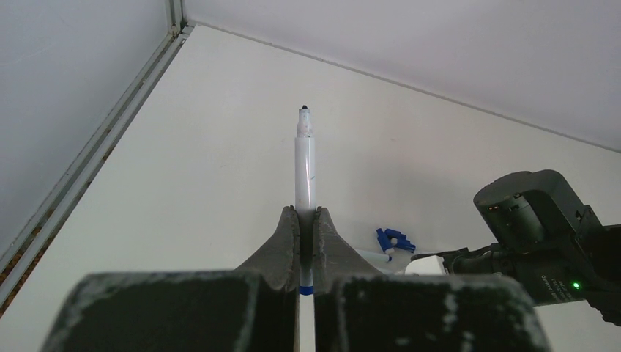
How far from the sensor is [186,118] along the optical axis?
52.8 centimetres

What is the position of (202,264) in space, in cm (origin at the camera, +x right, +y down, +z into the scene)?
(-14.2, 11.3, 40.6)

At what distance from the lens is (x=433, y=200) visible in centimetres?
55.8

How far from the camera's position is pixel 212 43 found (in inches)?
25.64

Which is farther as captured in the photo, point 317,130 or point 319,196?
point 317,130

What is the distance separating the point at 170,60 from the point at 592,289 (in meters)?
0.69

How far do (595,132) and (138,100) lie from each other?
1050mm

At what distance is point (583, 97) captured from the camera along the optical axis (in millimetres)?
719

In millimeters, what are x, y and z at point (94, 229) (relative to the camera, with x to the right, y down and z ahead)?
(-276, 67, 396)

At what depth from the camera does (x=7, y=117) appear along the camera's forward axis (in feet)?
1.15

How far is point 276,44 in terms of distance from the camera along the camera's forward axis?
721 millimetres

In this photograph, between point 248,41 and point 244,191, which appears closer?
point 244,191

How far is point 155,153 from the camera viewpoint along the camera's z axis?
478 mm

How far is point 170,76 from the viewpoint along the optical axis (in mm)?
572

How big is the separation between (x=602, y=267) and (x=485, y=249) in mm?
98

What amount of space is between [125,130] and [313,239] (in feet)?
1.66

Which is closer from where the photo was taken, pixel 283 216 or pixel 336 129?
pixel 283 216

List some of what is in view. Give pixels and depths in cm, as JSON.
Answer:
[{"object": "pen", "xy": [305, 158], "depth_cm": 13.7}]
